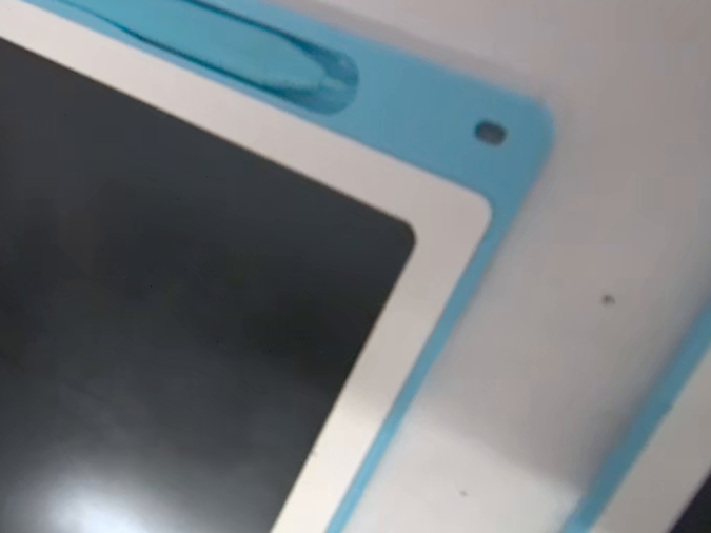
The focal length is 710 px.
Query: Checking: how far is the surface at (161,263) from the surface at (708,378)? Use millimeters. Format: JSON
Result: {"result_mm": 95}
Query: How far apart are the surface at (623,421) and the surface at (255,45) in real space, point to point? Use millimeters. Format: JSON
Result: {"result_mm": 90}
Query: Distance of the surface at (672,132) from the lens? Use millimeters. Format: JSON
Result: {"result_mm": 137}
